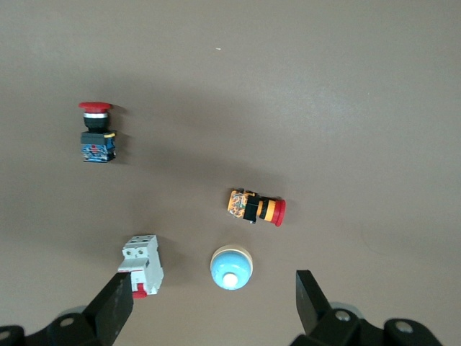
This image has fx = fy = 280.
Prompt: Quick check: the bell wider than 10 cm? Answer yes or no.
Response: No.

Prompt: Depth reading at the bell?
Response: About 40 cm.

